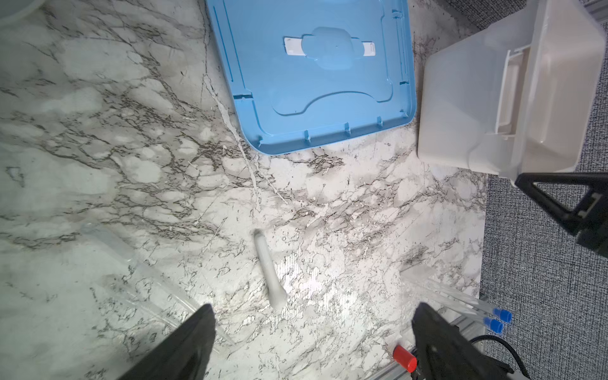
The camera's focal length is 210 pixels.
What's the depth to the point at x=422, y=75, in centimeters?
Approx. 43.0 centimeters.
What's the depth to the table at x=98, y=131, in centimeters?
Approx. 19.3 centimeters.
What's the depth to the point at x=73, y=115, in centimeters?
Approx. 18.4 centimeters.
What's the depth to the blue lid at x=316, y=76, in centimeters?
Approx. 29.8 centimeters.
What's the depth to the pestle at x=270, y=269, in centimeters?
Approx. 27.4 centimeters.
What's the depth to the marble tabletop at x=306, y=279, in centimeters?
Approx. 32.3 centimeters.
